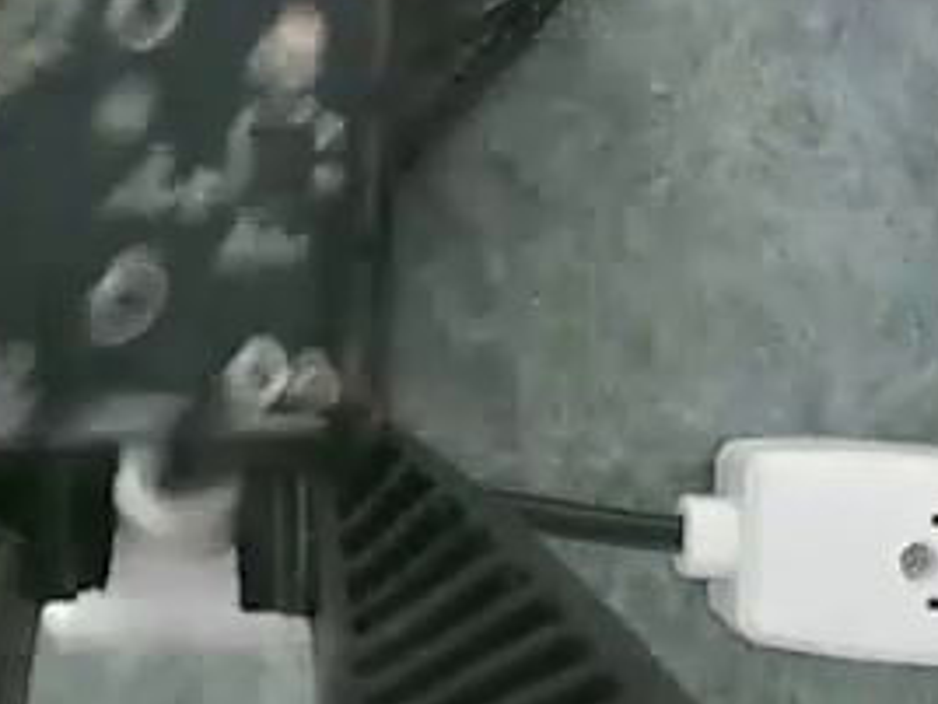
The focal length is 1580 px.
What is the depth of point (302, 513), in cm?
11.6
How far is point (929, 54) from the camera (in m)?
0.259
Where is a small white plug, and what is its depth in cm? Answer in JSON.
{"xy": [845, 551], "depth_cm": 23.0}
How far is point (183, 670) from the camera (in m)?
0.234
